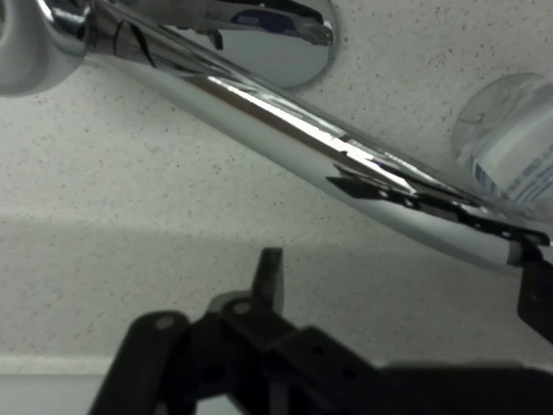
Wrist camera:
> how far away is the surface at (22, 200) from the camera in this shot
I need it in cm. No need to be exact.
28 cm
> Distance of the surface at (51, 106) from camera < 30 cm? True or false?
true
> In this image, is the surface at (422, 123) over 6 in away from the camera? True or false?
true
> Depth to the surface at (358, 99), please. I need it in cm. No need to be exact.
26 cm
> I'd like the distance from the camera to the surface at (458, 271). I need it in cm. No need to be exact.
33 cm
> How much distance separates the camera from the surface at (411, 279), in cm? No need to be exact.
31 cm
